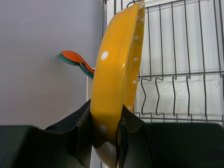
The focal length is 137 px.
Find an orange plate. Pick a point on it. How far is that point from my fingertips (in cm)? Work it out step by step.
Where the fingertips would meet: pixel (105, 101), depth ≈ 14.9 cm
Orange plate: pixel (117, 77), depth ≈ 8.3 cm
Forward = object depth - fingertip depth = 8.3 - 14.9 = -6.6 cm
Right of the fingertips ≈ 1.0 cm
Down from the fingertips ≈ -2.2 cm
Total distance = √(forward² + right² + down²) = √((-6.6)² + 1.0² + (-2.2)²) = 7.0 cm
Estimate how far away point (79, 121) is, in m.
0.09
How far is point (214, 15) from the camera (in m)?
0.33
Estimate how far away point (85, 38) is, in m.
0.36
